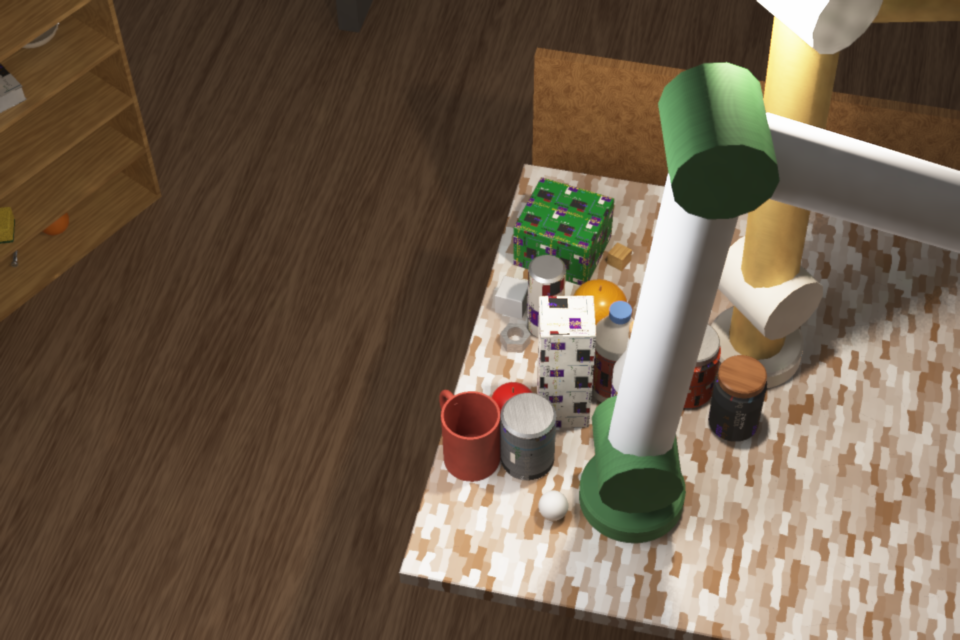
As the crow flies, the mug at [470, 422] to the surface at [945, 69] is 2.09 m.
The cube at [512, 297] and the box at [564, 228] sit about 0.13 m from each other.
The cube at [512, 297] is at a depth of 2.27 m.
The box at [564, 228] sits 2.29 m from the camera.
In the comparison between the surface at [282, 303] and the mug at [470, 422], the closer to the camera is the mug at [470, 422].
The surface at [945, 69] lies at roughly 3.73 m from the camera.
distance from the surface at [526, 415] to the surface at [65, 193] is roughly 1.61 m
